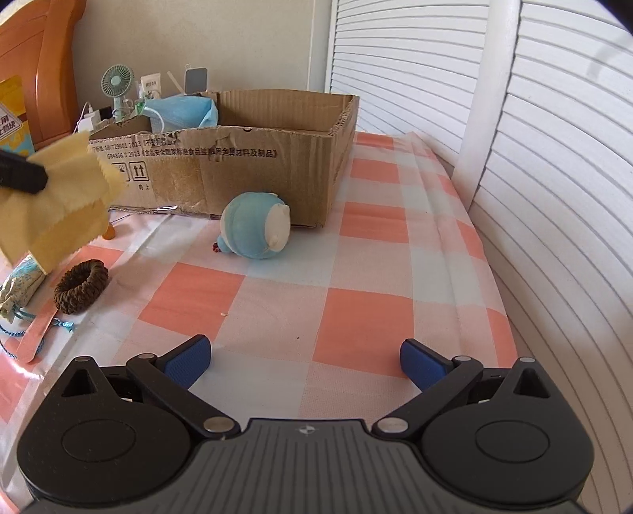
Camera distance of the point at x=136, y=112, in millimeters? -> Approx. 649 millimeters
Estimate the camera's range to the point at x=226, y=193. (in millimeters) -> Approx. 217 millimeters
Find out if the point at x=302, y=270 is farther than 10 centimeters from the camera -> Yes
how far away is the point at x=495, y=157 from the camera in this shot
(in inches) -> Approx. 10.7 inches
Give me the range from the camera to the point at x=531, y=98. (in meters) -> Approx. 0.195 meters
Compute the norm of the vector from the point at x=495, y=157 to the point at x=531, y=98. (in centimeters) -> Approx. 9.1 centimeters
